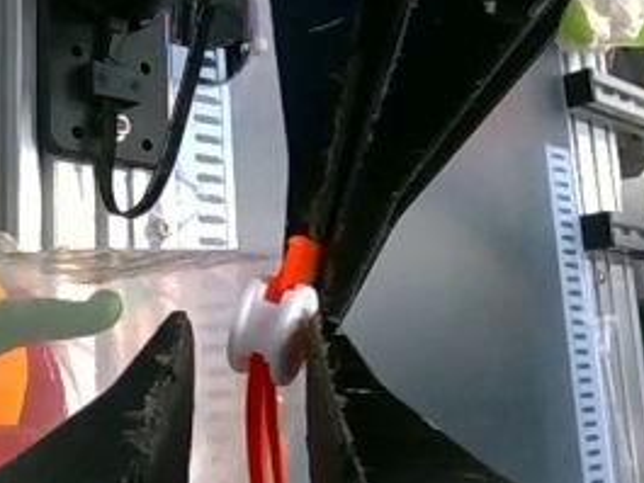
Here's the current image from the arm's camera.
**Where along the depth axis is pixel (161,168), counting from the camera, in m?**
0.424 m

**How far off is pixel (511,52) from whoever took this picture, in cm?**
12.5 cm

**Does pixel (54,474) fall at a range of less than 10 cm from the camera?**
yes

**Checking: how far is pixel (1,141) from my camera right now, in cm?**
41.7 cm

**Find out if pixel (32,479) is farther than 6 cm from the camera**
yes

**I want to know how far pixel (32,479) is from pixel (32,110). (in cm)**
37.1 cm

